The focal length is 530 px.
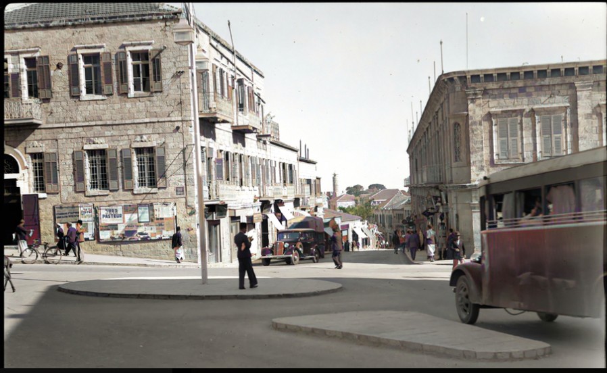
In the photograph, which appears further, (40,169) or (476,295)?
(40,169)

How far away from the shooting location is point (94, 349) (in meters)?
7.78

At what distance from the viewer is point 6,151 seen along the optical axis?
74.3ft

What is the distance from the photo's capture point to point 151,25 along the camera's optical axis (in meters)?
24.6

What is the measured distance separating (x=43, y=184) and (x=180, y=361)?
65.8 feet

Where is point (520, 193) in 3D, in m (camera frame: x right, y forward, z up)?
(3.09, 7.52, -0.10)

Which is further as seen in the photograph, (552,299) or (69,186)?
(69,186)

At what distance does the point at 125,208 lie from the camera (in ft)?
81.4

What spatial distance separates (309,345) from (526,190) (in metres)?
3.81

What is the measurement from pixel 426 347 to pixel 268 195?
97.8ft

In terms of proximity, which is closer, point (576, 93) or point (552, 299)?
point (552, 299)

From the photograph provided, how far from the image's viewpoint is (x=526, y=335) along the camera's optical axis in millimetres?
7938

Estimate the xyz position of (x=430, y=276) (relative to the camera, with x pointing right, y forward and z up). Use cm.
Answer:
(416, 1738, -294)

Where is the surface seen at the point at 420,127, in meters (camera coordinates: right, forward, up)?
(8.78, 39.59, 4.43)

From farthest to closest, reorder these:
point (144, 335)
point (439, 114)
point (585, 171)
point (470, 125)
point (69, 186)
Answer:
point (439, 114) → point (69, 186) → point (470, 125) → point (144, 335) → point (585, 171)

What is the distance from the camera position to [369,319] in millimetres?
8969

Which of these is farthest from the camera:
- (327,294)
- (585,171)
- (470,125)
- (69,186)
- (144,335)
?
(69,186)

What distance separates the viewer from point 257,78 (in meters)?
35.4

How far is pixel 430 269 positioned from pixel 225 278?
8.46 meters

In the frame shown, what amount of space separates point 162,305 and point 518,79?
10289 mm

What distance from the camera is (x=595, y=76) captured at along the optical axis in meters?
6.59

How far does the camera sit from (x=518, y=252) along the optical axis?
7.48 metres

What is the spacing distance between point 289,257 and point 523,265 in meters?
19.0
